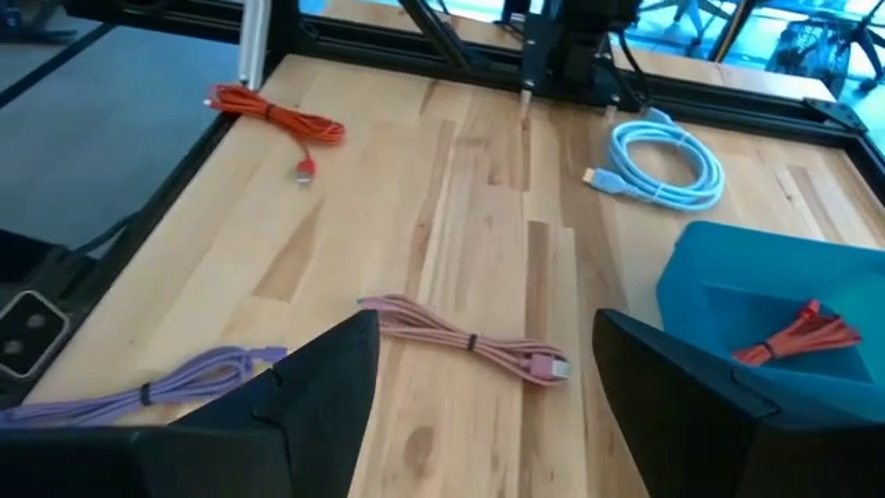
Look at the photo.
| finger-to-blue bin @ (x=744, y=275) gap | 14 inches. |
